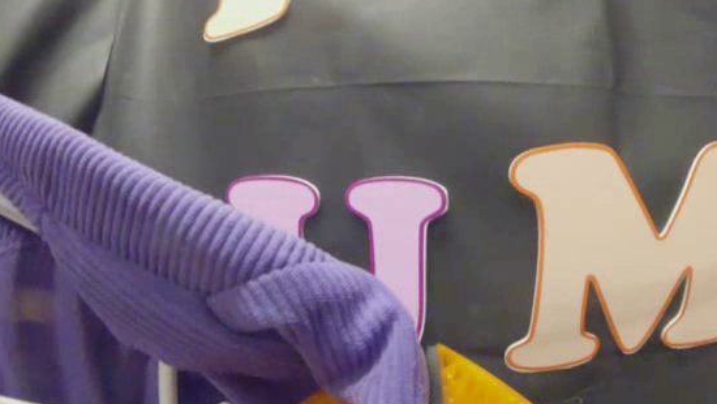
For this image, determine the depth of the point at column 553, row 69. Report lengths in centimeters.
Depth: 42.8 centimetres.
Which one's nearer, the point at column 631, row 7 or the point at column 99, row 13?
The point at column 631, row 7 is the nearer one.
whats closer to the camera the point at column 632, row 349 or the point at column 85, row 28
The point at column 632, row 349 is nearer.
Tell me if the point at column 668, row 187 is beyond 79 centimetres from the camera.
No
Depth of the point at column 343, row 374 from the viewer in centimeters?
Roughly 10.9 centimetres.
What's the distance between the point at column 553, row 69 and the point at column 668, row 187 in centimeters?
The distance is about 21.1 centimetres.
